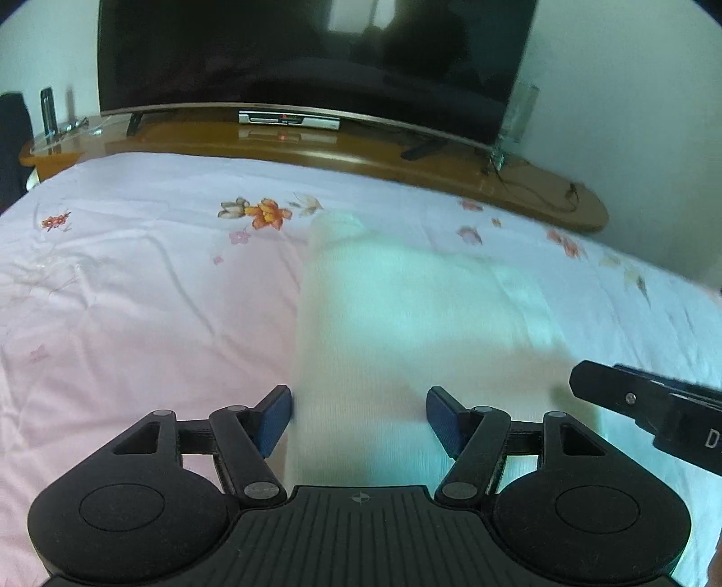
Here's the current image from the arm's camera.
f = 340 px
Operator: Could you estimate how far the pink sheet seen at (x=136, y=316) is from the camera? Measure in cm. Round it. Just the number.
Robot: 20
Operator: Is a folded white garment visible?
Robot: Yes
